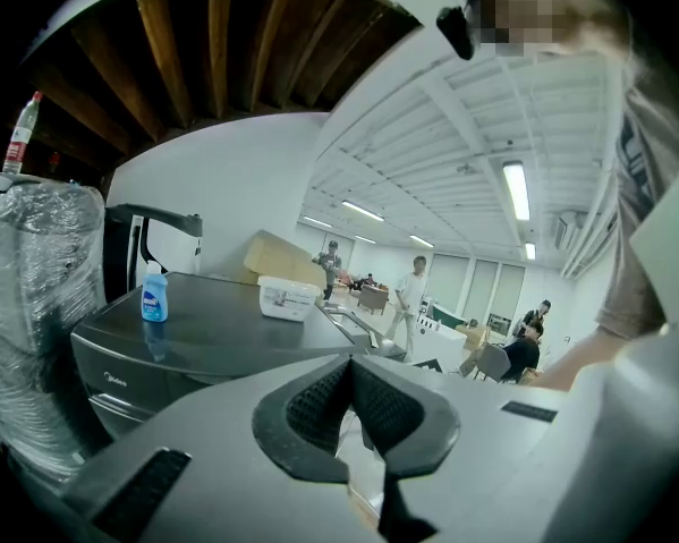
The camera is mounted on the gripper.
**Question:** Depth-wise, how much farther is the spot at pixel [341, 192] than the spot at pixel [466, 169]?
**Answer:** 2.52 meters.

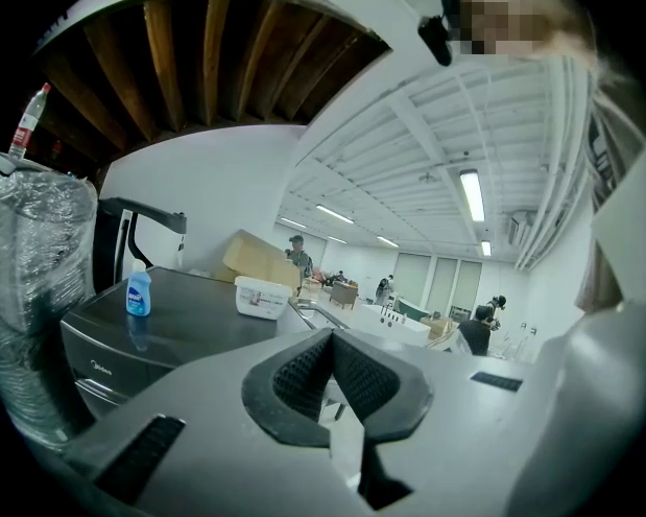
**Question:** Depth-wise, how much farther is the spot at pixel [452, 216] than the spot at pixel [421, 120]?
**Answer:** 1.57 meters.

